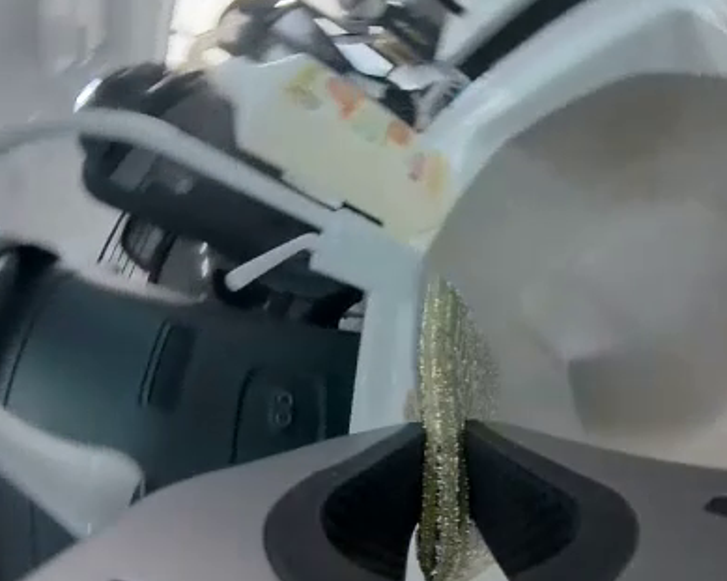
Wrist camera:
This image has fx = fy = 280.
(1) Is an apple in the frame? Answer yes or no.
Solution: no
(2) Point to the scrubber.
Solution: (441, 439)
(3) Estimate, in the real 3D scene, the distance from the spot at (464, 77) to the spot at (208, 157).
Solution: approx. 69.6 cm
